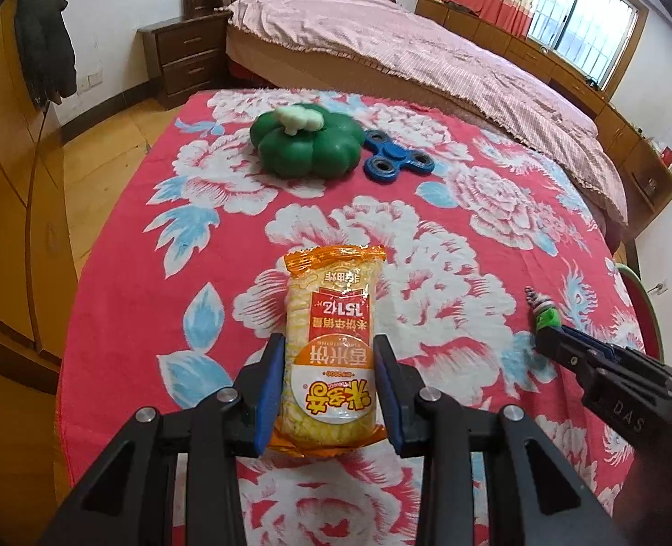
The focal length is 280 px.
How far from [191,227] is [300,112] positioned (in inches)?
4.41

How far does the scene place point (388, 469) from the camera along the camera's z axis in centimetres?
11.4

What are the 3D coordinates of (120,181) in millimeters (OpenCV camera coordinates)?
(-893, -378, 870)

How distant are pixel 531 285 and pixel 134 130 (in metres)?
1.658

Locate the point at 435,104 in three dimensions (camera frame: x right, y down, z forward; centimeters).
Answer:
(29.6, -49.2, 68.6)

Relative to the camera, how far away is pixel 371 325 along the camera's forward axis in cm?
11.6

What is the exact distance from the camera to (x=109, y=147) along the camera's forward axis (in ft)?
3.189

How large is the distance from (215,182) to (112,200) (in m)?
1.024

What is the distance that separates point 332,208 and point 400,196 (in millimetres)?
58

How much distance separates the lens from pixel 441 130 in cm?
29.2

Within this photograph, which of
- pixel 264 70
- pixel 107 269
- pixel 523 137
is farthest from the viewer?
pixel 264 70

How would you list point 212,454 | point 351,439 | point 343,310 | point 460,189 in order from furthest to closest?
point 460,189
point 343,310
point 351,439
point 212,454

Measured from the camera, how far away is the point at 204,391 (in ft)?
0.393

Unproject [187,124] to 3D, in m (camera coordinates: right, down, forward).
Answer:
(-0.150, -0.150, 0.228)

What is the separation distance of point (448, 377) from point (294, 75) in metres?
1.219

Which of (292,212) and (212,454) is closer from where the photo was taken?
(212,454)

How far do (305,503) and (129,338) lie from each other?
12.6cm

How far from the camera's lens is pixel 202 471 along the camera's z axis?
47 mm

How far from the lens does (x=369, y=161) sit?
21.7cm

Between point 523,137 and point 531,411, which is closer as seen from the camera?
point 531,411

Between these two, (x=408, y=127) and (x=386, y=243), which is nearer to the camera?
(x=386, y=243)

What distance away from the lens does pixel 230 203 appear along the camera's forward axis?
18.1 cm

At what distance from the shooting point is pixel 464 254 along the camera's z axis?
0.191 meters
